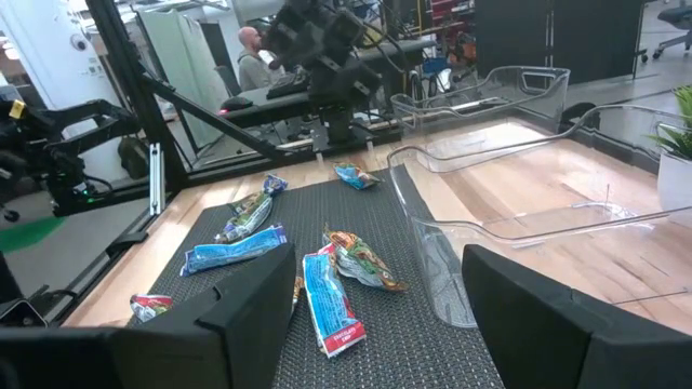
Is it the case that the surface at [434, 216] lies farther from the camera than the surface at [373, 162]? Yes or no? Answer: no
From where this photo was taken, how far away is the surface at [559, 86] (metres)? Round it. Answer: about 0.59 m
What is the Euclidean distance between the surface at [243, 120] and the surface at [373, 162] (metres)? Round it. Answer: about 0.66 m
